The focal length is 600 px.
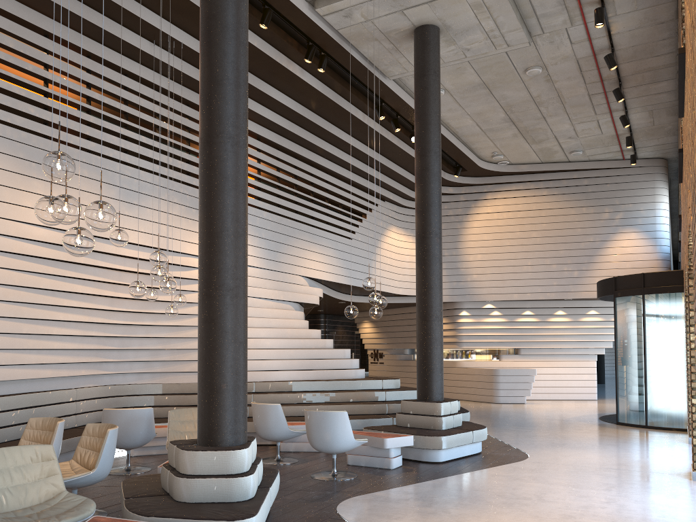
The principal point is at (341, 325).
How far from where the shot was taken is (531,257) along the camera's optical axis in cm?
1557

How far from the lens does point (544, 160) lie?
1497 cm

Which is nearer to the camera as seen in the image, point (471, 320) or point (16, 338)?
point (16, 338)

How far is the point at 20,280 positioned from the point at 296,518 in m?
4.32

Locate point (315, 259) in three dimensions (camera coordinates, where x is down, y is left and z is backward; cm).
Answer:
(-135, 52, -1226)

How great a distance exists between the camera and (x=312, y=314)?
21613 millimetres

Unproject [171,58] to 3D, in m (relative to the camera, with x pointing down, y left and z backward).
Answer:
(-3.74, 2.37, -8.39)

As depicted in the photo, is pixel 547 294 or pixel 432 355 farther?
pixel 547 294

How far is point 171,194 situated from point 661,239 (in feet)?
39.3

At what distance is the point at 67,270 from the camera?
7.44 metres

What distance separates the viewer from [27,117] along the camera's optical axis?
7020mm

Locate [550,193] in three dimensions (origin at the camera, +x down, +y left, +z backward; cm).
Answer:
(-342, -539, -1545)

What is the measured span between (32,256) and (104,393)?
2.50 m

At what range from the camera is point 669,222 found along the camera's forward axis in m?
14.9

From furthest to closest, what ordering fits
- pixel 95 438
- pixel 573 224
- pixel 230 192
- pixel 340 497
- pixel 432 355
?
pixel 573 224 > pixel 432 355 > pixel 340 497 > pixel 95 438 > pixel 230 192

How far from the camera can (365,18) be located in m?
8.31

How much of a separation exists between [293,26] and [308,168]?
3725 mm

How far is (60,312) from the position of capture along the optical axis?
7.51 meters

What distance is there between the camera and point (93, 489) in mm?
6146

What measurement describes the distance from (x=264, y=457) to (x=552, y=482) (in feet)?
12.0

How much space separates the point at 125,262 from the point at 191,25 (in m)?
3.29

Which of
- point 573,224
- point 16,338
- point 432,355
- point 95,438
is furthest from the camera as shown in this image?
point 573,224
